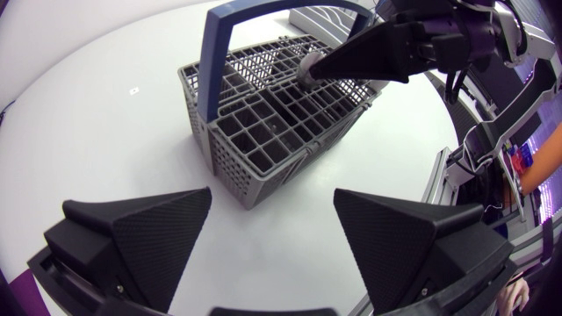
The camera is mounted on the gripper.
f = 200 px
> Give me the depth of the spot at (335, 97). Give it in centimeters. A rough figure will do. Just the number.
21
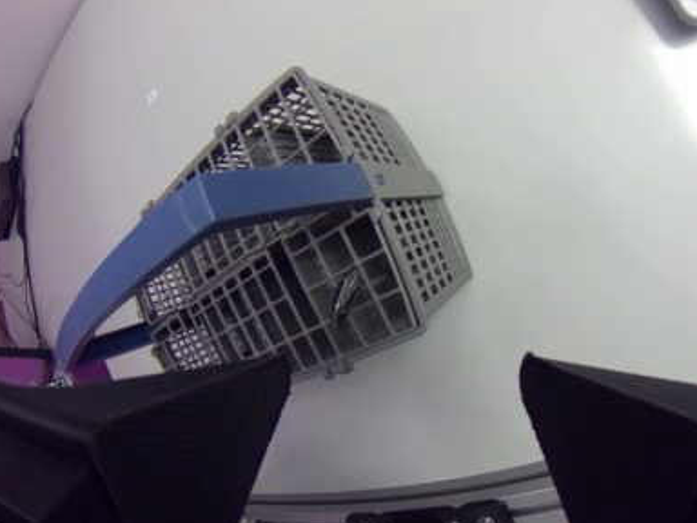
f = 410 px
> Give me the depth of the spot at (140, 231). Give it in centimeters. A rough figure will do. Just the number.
13
